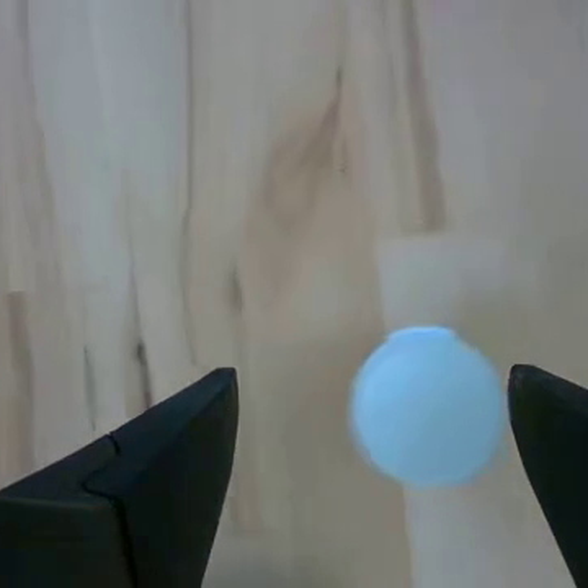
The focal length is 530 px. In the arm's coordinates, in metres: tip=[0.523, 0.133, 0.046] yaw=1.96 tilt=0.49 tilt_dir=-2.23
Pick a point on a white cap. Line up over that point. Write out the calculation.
White cap: at (430, 405)
Going straight down, the gripper lands at: (372, 391)
Gap right in the image ~ 0.013 m
Gap up in the image ~ 0.000 m
Image right, in the arm's axes = (cos(yaw), sin(yaw)) = (cos(1.96), sin(1.96)) = (-0.379, 0.925)
Image up, in the arm's axes = (-sin(yaw), cos(yaw)) = (-0.925, -0.379)
Move = gap right * image right + gap up * image up = 0.013 * (-0.379, 0.925) + 0.000 * (-0.925, -0.379) = (-0.005, 0.012) m
New position = tip + move = (0.523, 0.133) + (-0.005, 0.012) = (0.518, 0.145) m
Distance to move = sqrt((-0.005)**2 + 0.012**2) = 0.013 m
Lined up before the move (within 0.02 m)? 0.013 < 0.02, so yes
